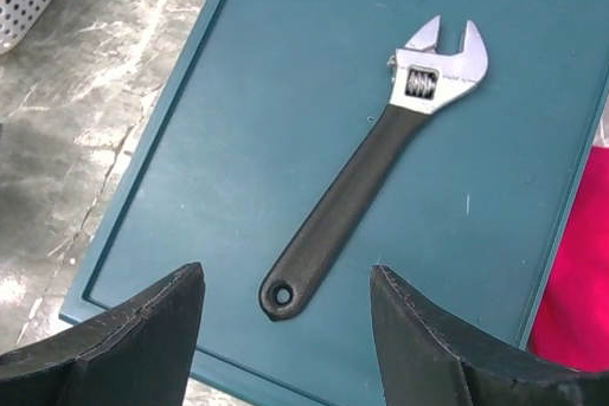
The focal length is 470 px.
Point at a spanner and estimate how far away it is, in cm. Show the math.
Location: (429, 78)
Endpoints: (259, 295), (472, 22)
Size in the image = √((472 - 259)² + (295 - 22)²) = 346 px
Real size ≈ 18.8 cm
Depth = focal length × real size / size in the image = 470 × 18.8 / 346 = 25.5 cm
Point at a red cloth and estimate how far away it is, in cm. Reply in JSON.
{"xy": [603, 315], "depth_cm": 32.0}
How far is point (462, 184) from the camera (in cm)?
25.2
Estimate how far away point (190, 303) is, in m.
0.133
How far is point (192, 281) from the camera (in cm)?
13.4
